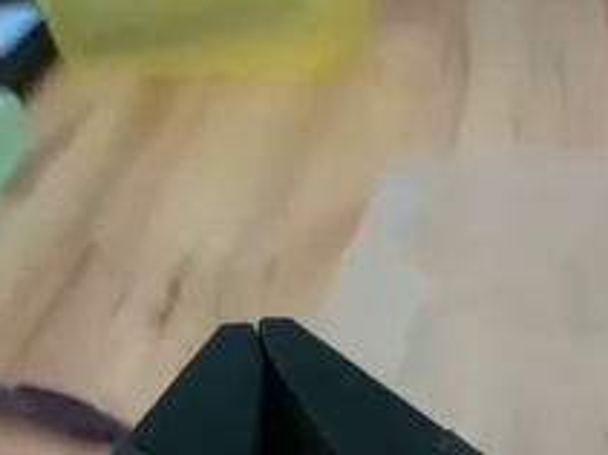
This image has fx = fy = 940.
Report the depth value at the spot at (355,168).
A) 68.8 centimetres
B) 44.2 centimetres
C) 107.0 centimetres
B)
What distance separates the spot at (151,136) from the camera?
A) 24.9 centimetres
B) 47.7 centimetres
B)
Camera distance of the spot at (272,64)?
A) 170.7 centimetres
B) 50.9 centimetres
C) 114.0 centimetres
D) 76.1 centimetres
B)
Checking: how far is the spot at (522,220) from my camera right now?
A) 27.3 centimetres
B) 40.1 centimetres
B)
